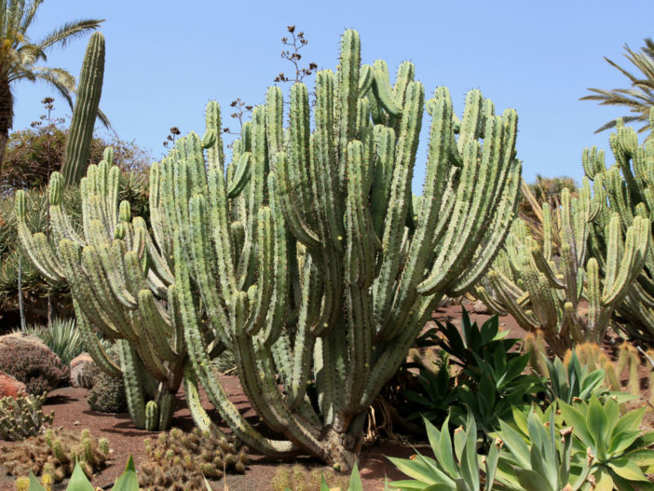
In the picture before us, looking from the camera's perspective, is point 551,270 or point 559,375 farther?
point 551,270

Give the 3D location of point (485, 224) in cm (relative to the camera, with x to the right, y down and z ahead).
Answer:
(139, -19, 550)

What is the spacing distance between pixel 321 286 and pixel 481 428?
205cm

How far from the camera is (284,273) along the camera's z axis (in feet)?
16.7

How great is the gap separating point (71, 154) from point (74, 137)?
1.53ft

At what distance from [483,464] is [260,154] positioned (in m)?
3.19

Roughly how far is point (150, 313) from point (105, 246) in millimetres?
929

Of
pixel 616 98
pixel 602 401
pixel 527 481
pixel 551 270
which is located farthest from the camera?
pixel 616 98

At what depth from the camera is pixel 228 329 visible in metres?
5.20

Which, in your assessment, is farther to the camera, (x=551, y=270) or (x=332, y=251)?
(x=551, y=270)

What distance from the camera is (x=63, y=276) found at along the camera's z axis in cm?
752

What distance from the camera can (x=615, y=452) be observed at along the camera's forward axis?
14.9 ft

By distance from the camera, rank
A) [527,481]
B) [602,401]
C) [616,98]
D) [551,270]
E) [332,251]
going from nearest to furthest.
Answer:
1. [527,481]
2. [332,251]
3. [602,401]
4. [551,270]
5. [616,98]

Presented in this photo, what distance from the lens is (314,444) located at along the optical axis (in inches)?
216

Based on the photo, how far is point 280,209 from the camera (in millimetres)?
5145

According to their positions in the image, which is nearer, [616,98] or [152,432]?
[152,432]

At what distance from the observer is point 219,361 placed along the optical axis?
10758mm

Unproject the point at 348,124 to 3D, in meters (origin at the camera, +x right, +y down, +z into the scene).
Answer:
(0.19, -1.04, 5.41)

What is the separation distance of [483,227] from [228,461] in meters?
2.98

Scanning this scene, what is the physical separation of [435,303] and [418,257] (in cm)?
65

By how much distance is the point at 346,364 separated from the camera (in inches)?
223

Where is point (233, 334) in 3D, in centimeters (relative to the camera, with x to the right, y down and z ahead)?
(-76, 73, 512)

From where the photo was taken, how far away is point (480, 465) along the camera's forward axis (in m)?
4.56
